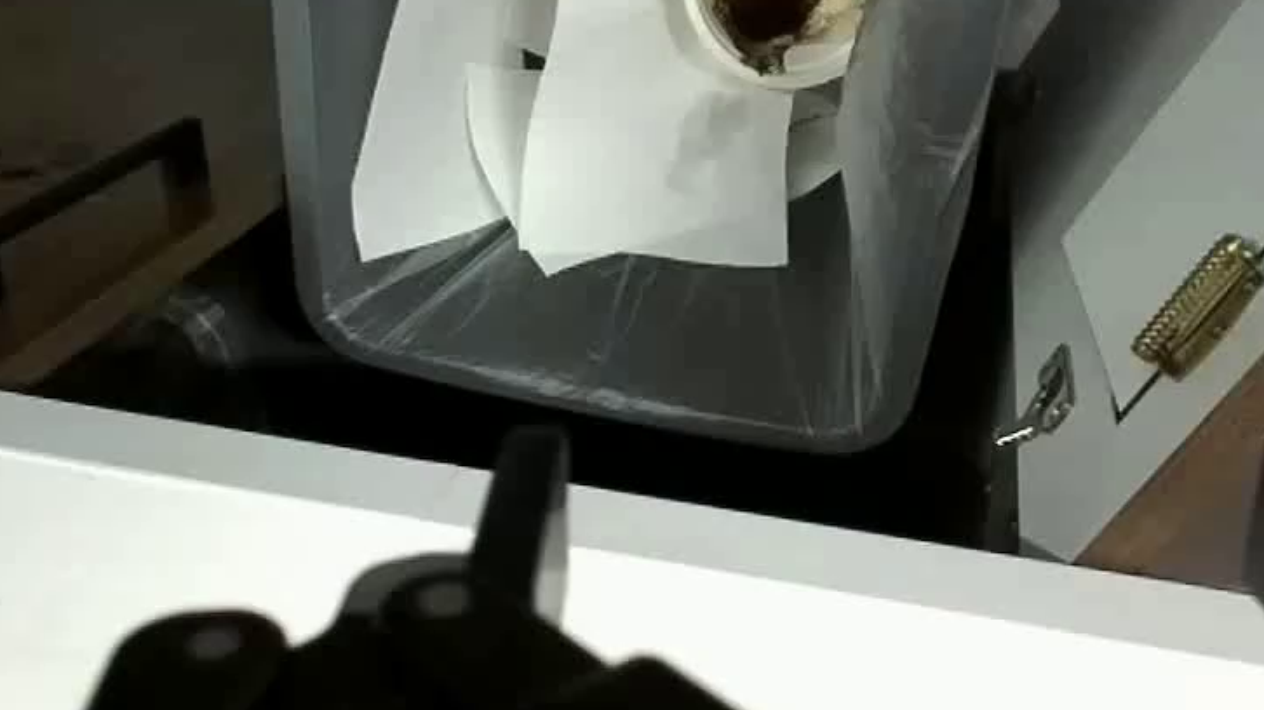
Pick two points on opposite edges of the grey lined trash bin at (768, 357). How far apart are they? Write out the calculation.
Real span ≈ 39.8 cm
Edge pixels: (281, 90), (988, 90)
Span in pixels = 988 - 281 = 707 px
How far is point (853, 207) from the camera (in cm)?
76.9
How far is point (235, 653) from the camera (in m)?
0.105
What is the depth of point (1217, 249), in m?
0.443
